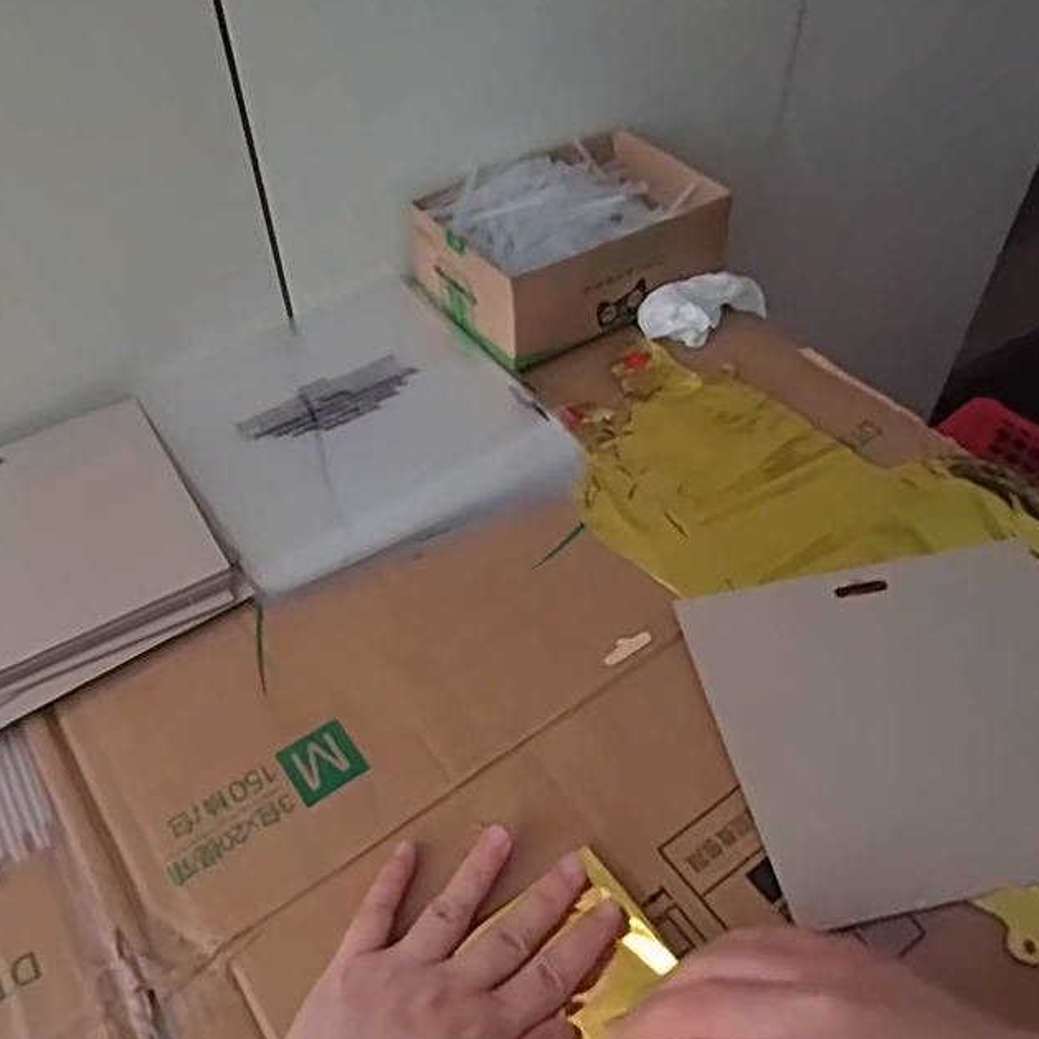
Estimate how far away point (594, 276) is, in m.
0.624
